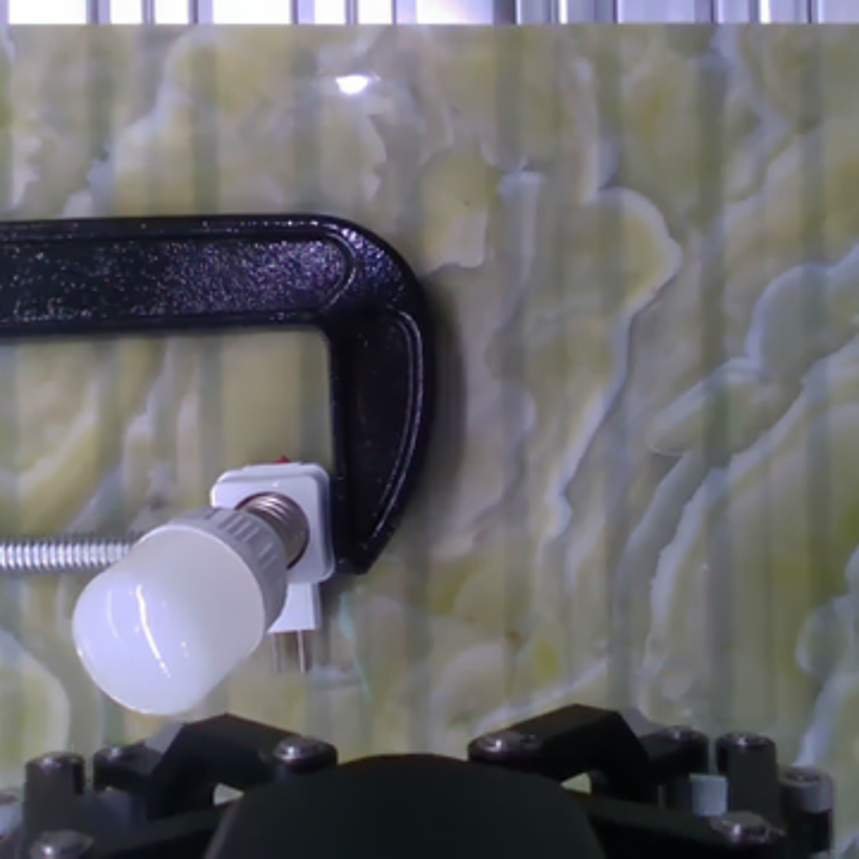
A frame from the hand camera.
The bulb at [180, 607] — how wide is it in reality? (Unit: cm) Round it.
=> 5 cm
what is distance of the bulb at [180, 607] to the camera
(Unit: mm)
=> The camera is 309 mm from the bulb at [180, 607].
